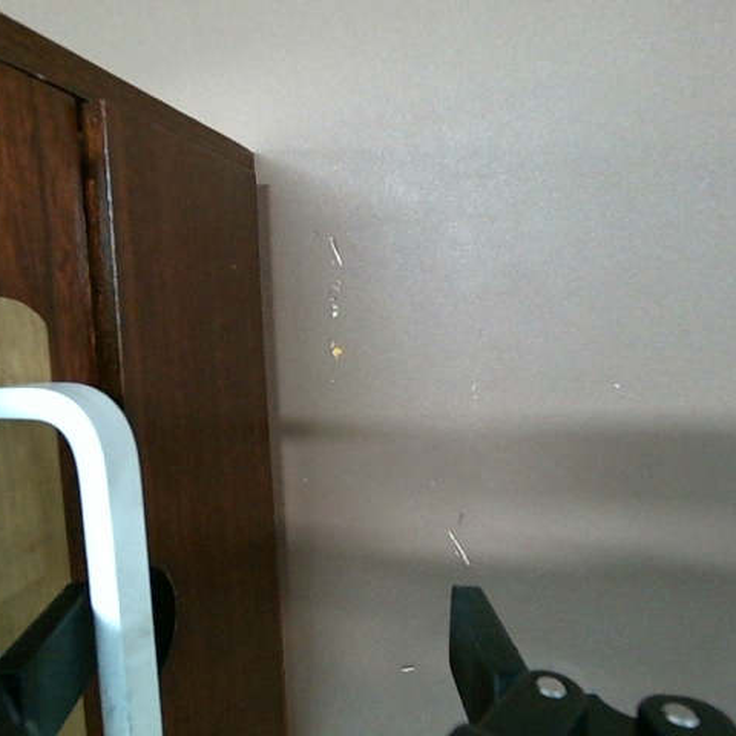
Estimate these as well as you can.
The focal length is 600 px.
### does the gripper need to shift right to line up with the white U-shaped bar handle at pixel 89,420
no

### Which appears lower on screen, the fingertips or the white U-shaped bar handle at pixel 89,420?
the fingertips

